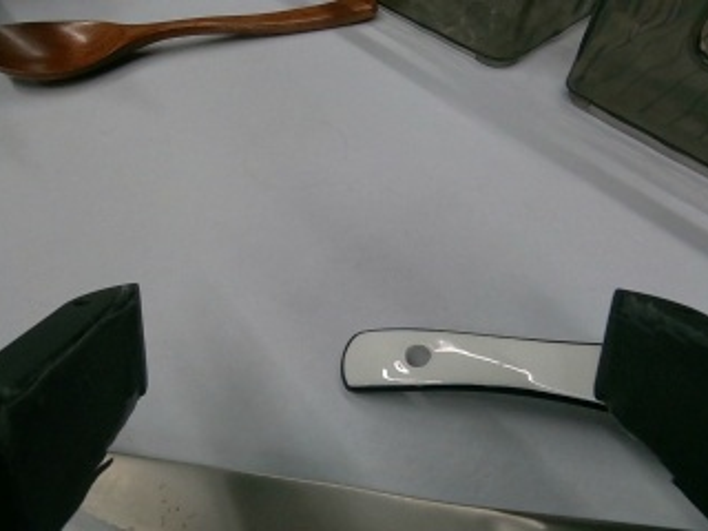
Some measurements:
Measure how much further back the spot at (514, 251) is relative to the white spoon at (472, 361).
=> 3.2 cm
What's the 3D distance the white spoon at (472, 361) to the spot at (569, 379)?
=> 2.3 cm
Estimate the camera's range to the spot at (673, 226).
=> 15.4 cm
Report the depth value at the spot at (213, 459).
=> 11.5 cm
